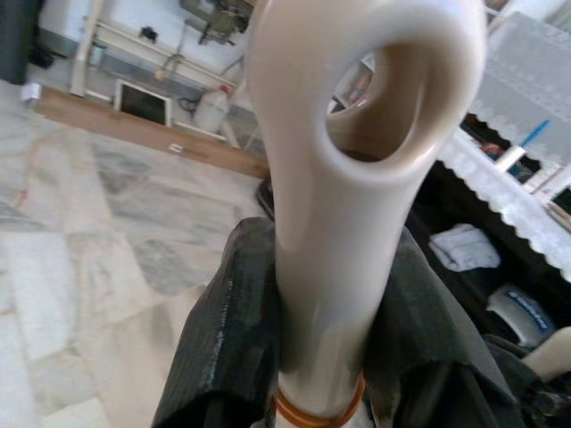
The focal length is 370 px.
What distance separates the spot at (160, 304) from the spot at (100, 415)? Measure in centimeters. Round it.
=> A string stretched from the spot at (160, 304) to the spot at (100, 415) would measure 30 centimeters.
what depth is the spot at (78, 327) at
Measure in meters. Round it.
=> In this image, the depth of the spot at (78, 327) is roughly 0.84 meters.
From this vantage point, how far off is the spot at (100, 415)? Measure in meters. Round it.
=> From the viewpoint of this photo, the spot at (100, 415) is 0.75 meters away.
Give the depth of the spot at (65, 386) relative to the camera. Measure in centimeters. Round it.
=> Relative to the camera, the spot at (65, 386) sits at a depth of 75 centimeters.
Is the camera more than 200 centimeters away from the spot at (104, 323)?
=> no
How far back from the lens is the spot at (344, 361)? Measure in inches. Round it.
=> The spot at (344, 361) lies at roughly 3 inches from the camera.
